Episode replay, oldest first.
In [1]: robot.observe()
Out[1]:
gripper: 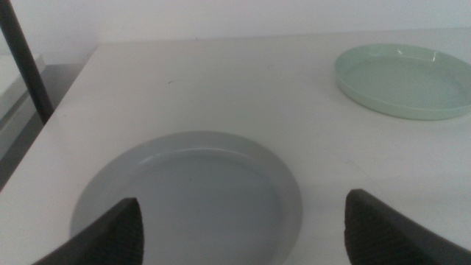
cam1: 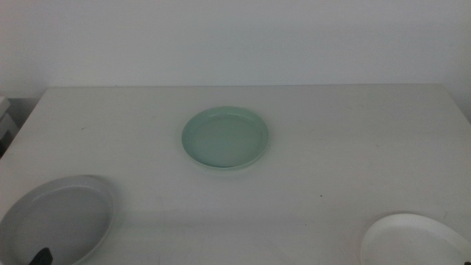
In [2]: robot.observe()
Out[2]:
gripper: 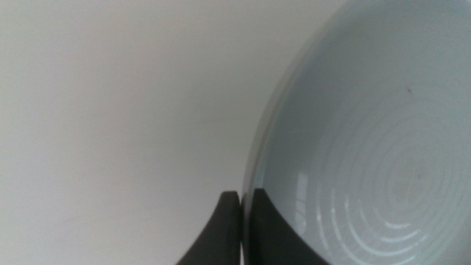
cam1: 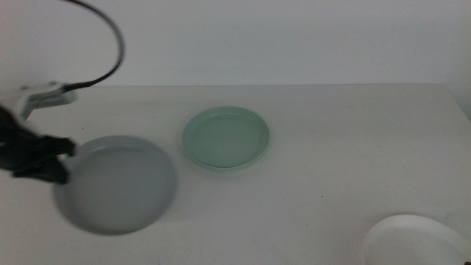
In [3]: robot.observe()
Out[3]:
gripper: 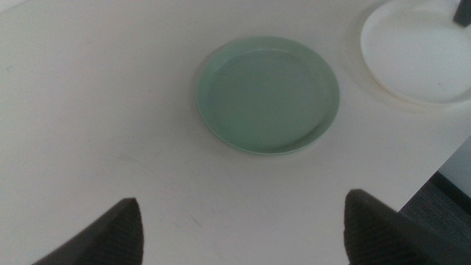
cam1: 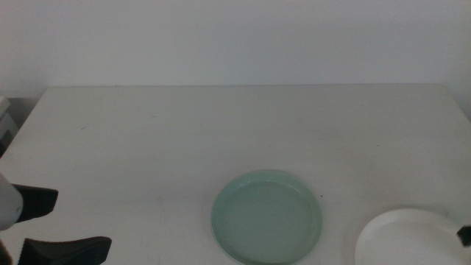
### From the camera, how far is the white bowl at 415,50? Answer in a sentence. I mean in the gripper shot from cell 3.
Measured from the camera, the white bowl at 415,50 is 49.8 cm away.

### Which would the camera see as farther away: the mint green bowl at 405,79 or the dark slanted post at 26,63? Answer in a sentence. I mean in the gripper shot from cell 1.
Of the mint green bowl at 405,79 and the dark slanted post at 26,63, the one with the larger depth is the mint green bowl.

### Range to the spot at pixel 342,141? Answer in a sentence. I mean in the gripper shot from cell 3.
The image puts the spot at pixel 342,141 at a depth of 42.5 cm.

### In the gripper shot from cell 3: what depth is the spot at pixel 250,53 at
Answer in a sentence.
Along the camera's viewing axis, the spot at pixel 250,53 is 50.6 cm out.

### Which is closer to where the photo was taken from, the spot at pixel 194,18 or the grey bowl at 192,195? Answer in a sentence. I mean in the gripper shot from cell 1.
Comparing how far the spot at pixel 194,18 and the grey bowl at 192,195 are from the camera, the nearer is the grey bowl at 192,195.

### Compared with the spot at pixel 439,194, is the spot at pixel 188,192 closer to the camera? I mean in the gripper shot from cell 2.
No

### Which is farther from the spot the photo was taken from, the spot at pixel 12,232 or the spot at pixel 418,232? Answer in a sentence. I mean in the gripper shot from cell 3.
Of the spot at pixel 12,232 and the spot at pixel 418,232, the one with the larger depth is the spot at pixel 12,232.

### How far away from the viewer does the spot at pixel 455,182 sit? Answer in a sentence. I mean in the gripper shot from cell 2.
The depth of the spot at pixel 455,182 is 17.1 cm.

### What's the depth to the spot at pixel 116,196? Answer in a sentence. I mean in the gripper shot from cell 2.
The depth at the spot at pixel 116,196 is 19.7 cm.

